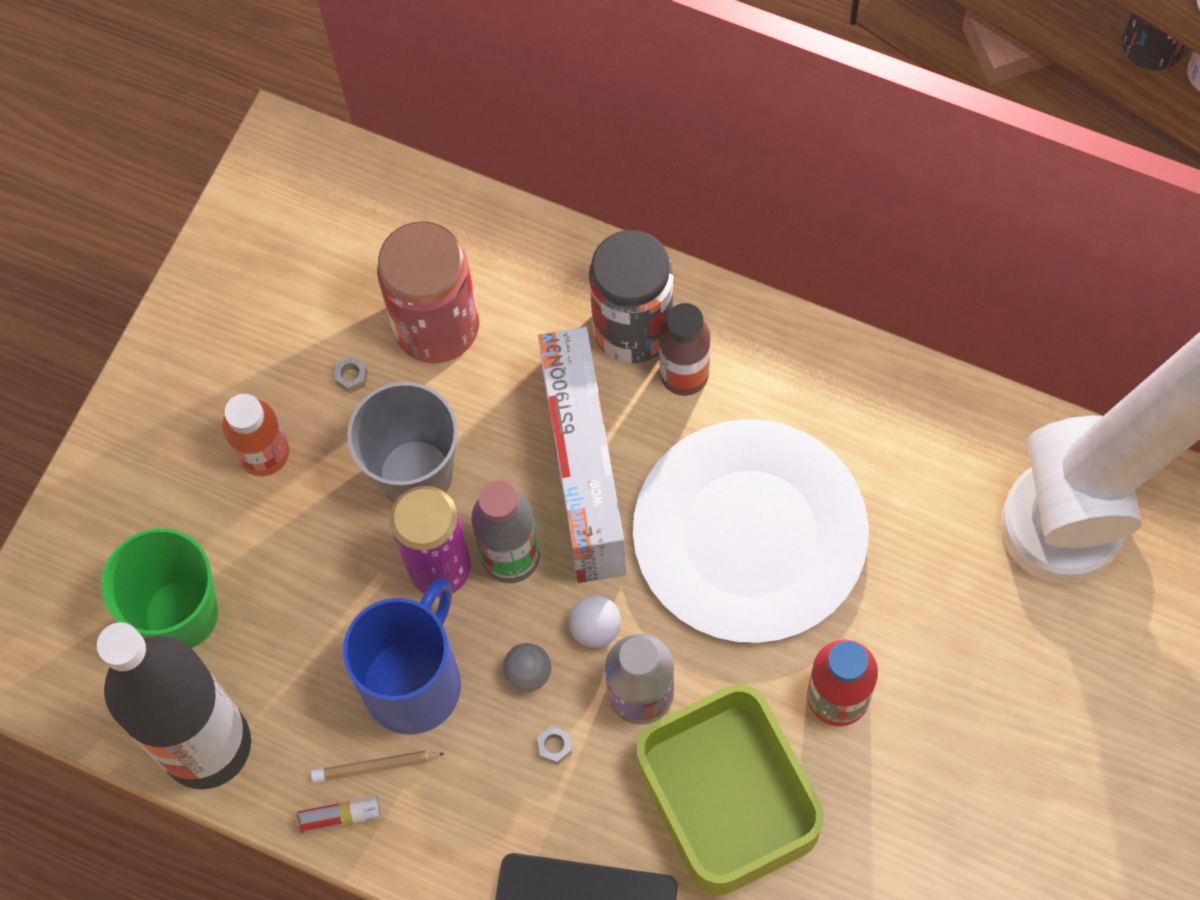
**How far back from the lens is the spot at (463, 563) in m?**
1.81

**Estimate the distance from the camera to the battery near (338, 814). Measure in m.**
1.77

**How far are the nut near (548, 736) and the bin near (729, 789) from each other in m?**
0.15

